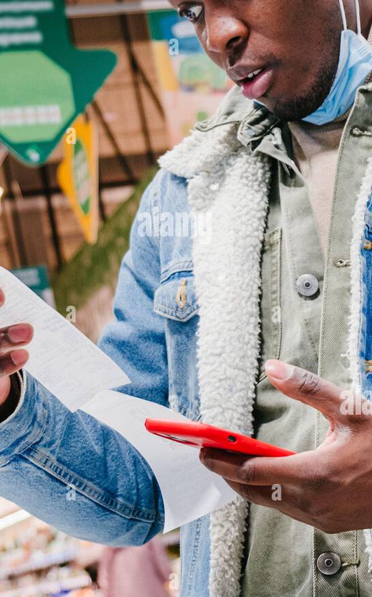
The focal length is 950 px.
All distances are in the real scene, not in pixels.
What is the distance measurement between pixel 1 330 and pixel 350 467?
0.41m

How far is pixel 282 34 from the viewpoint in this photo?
1.31 metres

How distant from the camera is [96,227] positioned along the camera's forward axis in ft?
15.5

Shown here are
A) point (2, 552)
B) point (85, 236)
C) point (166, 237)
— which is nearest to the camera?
point (166, 237)

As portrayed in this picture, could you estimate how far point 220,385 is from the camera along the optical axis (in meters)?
1.24

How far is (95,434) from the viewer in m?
1.30

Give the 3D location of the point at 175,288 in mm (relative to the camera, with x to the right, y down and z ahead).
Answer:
(-16, -14, 1345)

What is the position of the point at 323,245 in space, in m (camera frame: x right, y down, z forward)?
(0.18, -0.07, 1.24)

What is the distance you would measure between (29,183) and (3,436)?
6.77m

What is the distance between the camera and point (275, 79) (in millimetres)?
1318

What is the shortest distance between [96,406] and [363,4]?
0.71m

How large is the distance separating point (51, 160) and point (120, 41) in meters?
1.14

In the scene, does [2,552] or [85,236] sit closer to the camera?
[85,236]

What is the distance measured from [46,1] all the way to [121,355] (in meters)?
2.87

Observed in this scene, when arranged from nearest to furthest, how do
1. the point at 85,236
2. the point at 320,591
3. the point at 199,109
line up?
the point at 320,591
the point at 199,109
the point at 85,236

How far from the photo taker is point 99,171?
7.17 meters

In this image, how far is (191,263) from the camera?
1.34m

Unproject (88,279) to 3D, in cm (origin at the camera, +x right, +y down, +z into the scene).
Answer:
(-53, -10, 515)

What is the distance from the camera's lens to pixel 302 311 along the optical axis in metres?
1.22

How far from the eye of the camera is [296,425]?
1202 mm

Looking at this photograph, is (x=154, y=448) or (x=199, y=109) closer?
(x=154, y=448)

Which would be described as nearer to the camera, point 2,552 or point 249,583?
point 249,583

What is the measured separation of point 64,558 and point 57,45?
372 centimetres
